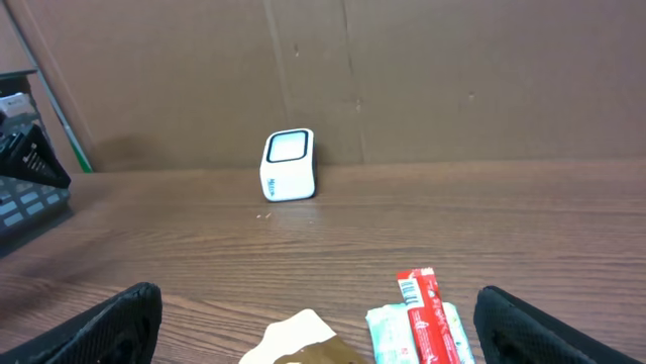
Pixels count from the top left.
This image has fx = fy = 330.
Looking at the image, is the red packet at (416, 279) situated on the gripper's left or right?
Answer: From what I can see, right.
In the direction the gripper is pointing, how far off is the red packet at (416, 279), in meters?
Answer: 0.155m or so.
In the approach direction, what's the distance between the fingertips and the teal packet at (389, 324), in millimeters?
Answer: Around 122mm to go.
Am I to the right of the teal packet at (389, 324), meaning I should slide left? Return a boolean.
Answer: false
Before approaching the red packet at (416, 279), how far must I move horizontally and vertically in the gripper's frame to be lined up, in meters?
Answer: You'd move 0.084m to the right and 0.128m down.
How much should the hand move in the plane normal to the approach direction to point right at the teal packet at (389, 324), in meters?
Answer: Move 0.055m to the right and 0.145m down.
